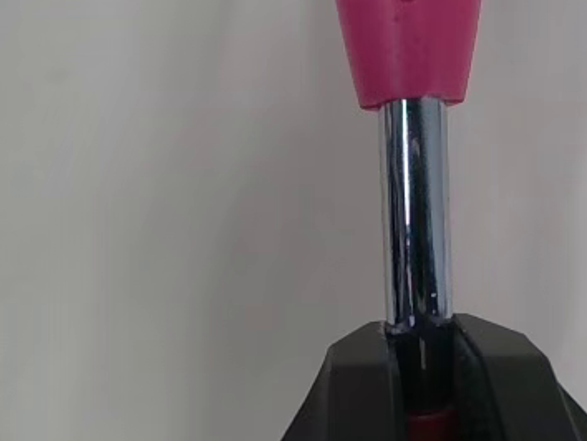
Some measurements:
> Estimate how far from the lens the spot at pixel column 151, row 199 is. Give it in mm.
159 mm.
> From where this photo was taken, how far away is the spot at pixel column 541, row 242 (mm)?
148 mm.
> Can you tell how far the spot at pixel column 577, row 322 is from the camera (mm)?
147 mm.
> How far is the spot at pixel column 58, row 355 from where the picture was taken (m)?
0.164 m.
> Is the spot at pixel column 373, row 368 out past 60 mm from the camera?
Yes.
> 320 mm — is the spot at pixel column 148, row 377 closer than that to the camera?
Yes.
